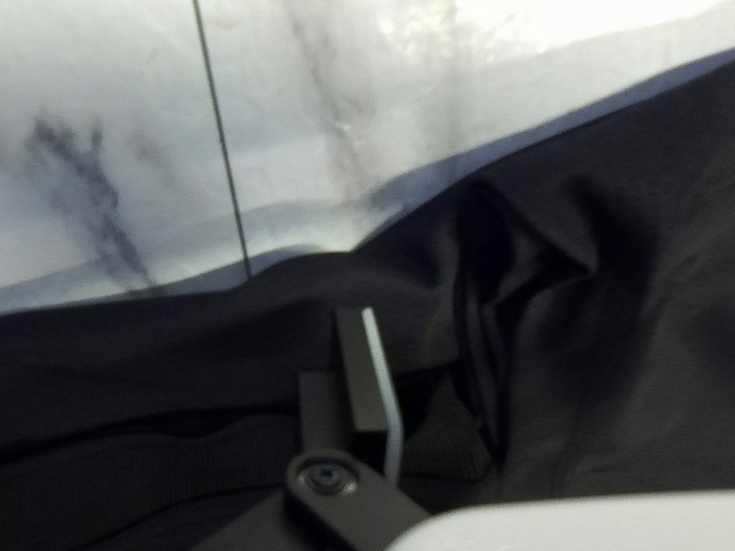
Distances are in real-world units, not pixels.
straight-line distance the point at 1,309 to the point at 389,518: 9.9 cm
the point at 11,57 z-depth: 12.2 cm
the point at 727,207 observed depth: 19.3 cm
